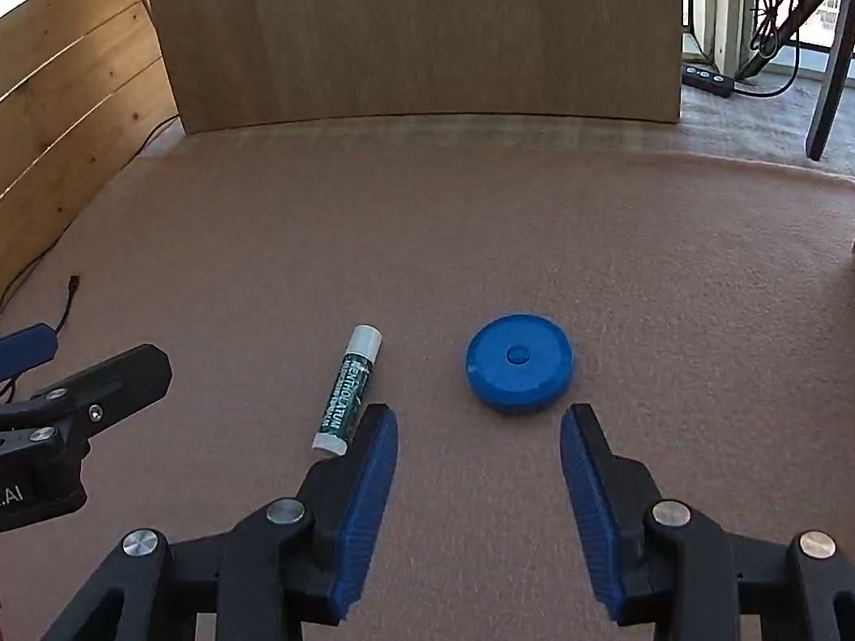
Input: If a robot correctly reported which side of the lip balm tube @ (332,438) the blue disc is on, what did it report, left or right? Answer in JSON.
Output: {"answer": "right"}
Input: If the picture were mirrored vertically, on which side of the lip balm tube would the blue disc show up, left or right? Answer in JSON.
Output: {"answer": "right"}
